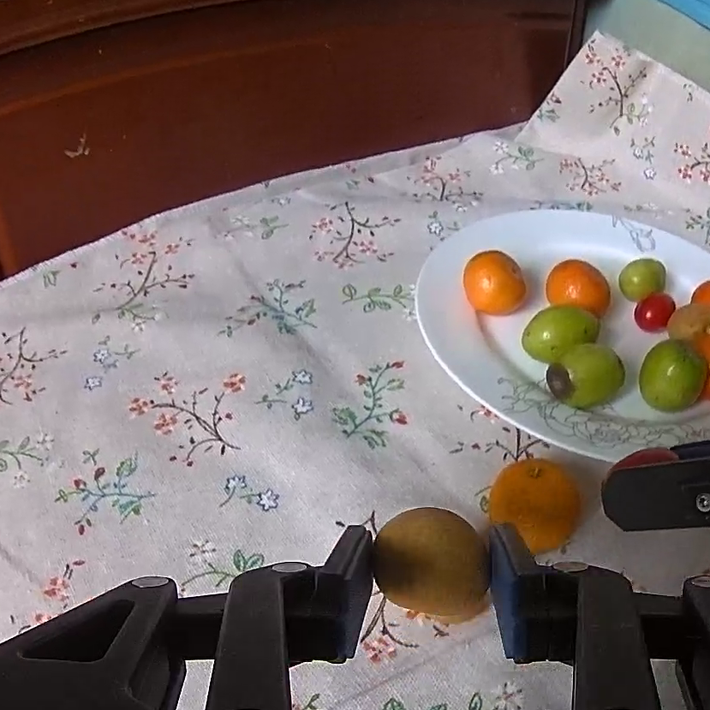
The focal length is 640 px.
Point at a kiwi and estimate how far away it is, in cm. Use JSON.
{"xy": [431, 562], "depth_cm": 14.3}
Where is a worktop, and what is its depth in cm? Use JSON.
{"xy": [92, 412], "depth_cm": 25.8}
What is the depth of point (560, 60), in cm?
45.8
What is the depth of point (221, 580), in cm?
20.9
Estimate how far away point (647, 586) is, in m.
0.22
